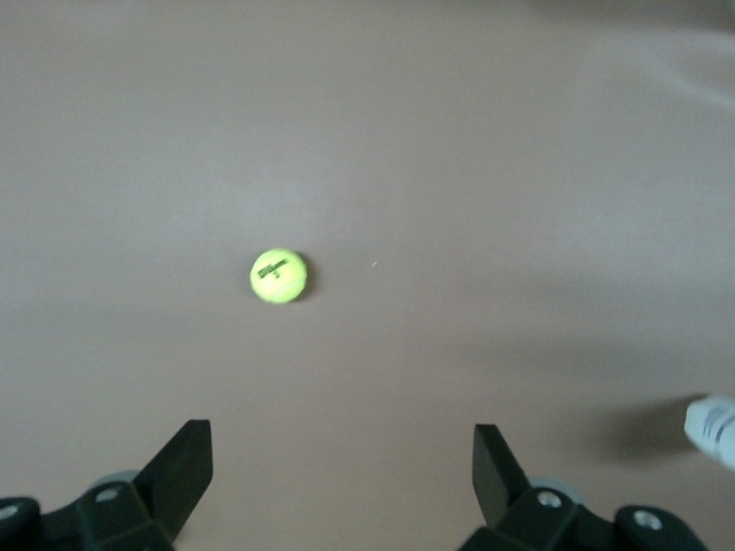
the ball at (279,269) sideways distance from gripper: Left 102 mm
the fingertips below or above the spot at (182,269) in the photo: Below
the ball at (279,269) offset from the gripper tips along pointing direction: 383 mm
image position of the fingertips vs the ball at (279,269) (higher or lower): Lower
